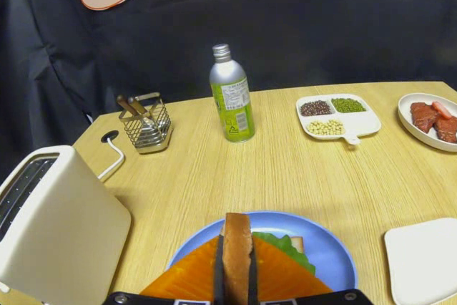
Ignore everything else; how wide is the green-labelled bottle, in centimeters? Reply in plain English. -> Maybe 6.3 centimeters.
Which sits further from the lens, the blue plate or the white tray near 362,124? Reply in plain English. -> It would be the white tray.
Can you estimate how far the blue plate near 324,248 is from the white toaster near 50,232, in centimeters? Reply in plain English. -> Somewhere around 29.6 centimeters.
